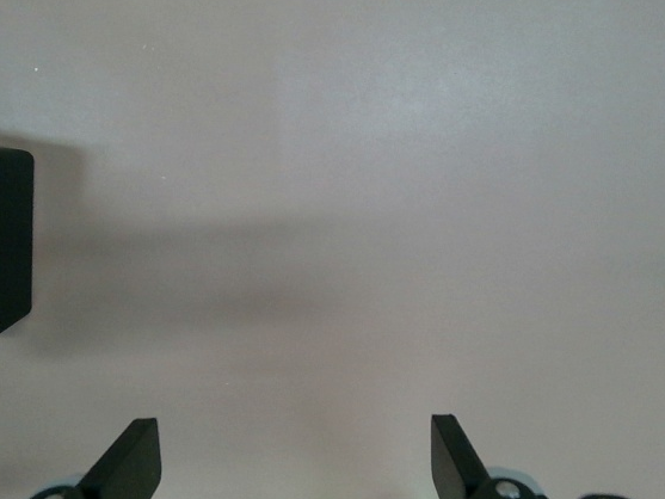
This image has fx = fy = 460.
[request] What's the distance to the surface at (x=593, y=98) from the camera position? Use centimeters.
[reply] about 54.4 cm
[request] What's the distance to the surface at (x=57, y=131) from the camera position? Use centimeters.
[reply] about 57.7 cm
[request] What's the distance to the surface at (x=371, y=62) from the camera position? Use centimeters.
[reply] about 54.5 cm
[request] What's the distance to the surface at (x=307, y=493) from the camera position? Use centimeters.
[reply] about 67.7 cm
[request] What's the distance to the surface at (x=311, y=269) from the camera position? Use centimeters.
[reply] about 60.2 cm
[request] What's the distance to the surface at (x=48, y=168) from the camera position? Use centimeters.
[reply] about 58.7 cm
